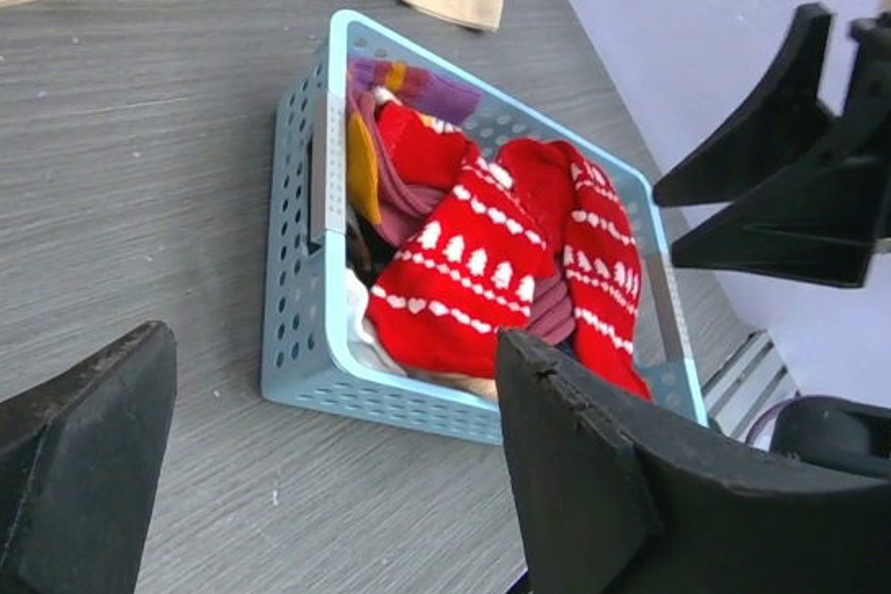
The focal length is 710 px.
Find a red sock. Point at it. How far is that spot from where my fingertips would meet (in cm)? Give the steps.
Where the fingertips would meet: at (332, 339), depth: about 14.9 cm
Red sock: at (453, 290), depth: about 34.6 cm
Ahead = object depth - fingertip depth = 34.6 - 14.9 = 19.7 cm
Right of the fingertips: about 5.6 cm
Down from the fingertips: about 0.0 cm
Total distance = sqrt(ahead^2 + right^2 + down^2) = sqrt(19.7^2 + 5.6^2 + 0.0^2) = 20.5 cm
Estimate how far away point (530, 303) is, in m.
0.363
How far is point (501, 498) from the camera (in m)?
0.433
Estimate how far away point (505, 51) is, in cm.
65.1
